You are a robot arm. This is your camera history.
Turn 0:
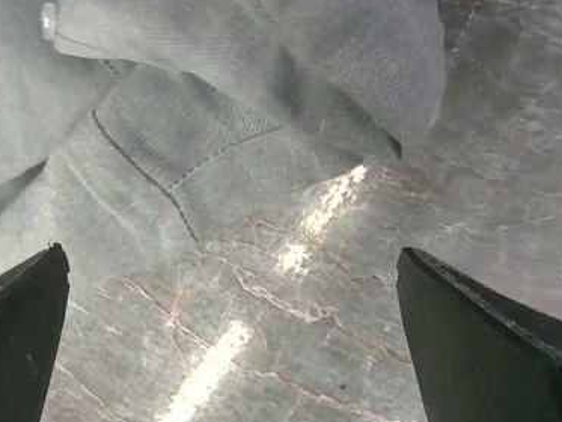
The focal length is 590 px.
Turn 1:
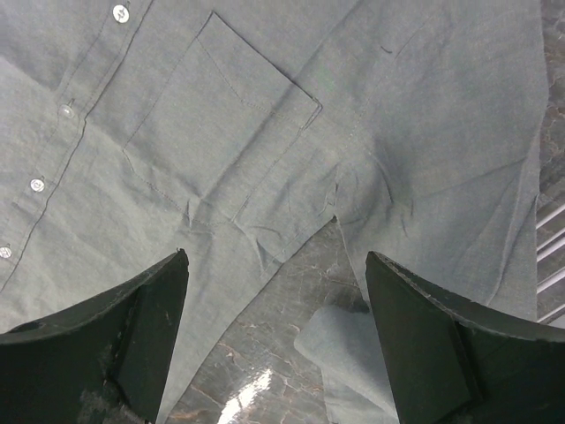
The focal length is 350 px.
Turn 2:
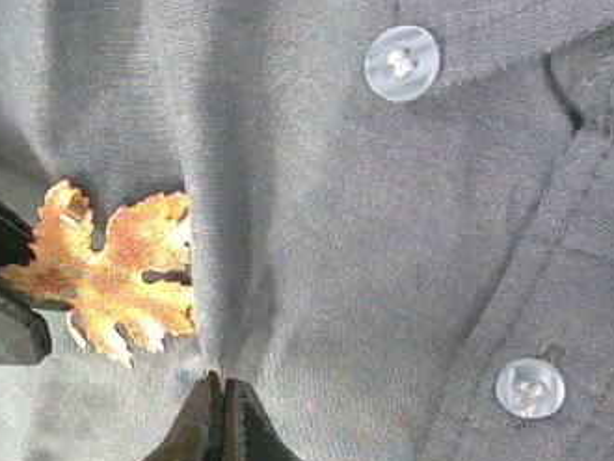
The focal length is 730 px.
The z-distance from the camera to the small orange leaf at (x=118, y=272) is 16.2 centimeters.
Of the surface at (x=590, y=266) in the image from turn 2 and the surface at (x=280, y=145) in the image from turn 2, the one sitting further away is the surface at (x=280, y=145) in the image from turn 2.
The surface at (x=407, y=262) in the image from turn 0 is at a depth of 14.6 centimeters.
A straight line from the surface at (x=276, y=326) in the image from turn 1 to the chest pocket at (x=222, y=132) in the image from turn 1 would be 19.0 centimeters long.
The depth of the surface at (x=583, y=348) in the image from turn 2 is 12.6 centimeters.
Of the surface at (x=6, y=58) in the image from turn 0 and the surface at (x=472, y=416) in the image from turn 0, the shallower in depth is the surface at (x=472, y=416) in the image from turn 0.
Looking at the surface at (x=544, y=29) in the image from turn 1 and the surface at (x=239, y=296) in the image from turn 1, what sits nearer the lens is the surface at (x=544, y=29) in the image from turn 1.
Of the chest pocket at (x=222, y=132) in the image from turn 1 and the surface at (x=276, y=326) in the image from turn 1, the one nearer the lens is the chest pocket at (x=222, y=132) in the image from turn 1.
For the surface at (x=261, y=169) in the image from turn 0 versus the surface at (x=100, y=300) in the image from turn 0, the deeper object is the surface at (x=100, y=300) in the image from turn 0.
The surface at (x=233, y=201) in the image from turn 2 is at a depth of 14.7 centimeters.
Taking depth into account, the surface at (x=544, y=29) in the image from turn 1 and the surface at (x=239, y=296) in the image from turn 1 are 31.1 centimeters apart.
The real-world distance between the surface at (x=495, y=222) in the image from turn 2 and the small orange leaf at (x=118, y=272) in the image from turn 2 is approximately 8.3 centimeters.
